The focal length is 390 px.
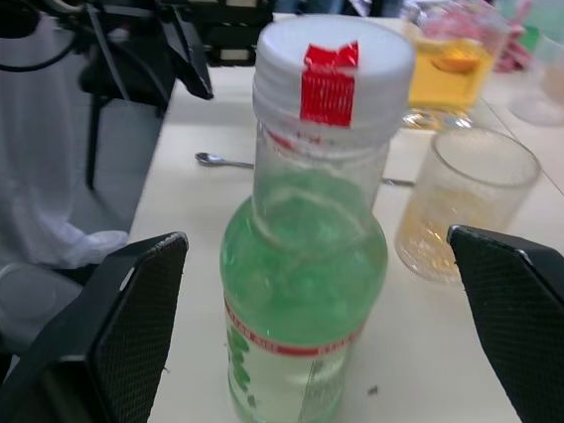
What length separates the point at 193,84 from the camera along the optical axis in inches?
8.67

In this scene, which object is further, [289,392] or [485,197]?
[485,197]

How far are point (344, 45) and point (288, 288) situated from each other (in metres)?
0.076

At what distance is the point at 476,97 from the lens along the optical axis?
1.389 ft

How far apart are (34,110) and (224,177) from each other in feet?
1.992

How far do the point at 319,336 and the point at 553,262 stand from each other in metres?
0.082

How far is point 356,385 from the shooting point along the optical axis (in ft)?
0.734

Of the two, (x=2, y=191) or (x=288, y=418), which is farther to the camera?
(x=2, y=191)

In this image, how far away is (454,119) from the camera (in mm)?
444

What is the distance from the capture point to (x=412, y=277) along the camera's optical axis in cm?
28.8

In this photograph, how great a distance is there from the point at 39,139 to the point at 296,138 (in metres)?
0.876

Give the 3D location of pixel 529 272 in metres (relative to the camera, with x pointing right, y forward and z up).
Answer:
(0.046, 0.071, -0.011)

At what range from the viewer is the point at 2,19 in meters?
0.280

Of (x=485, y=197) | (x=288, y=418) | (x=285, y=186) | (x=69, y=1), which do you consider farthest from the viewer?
(x=69, y=1)

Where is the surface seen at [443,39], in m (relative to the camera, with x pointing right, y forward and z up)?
(0.164, 0.393, 0.176)

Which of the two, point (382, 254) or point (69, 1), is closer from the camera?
point (382, 254)

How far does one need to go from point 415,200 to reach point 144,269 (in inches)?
9.46

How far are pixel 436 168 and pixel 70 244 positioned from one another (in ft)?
3.424

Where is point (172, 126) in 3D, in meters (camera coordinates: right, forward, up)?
(-0.114, 0.404, 0.088)

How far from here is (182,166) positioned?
1.173ft

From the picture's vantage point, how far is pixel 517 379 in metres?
0.074

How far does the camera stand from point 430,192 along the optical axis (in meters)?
0.259

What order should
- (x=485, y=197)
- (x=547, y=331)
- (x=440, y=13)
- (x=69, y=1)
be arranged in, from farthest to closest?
(x=440, y=13)
(x=69, y=1)
(x=485, y=197)
(x=547, y=331)
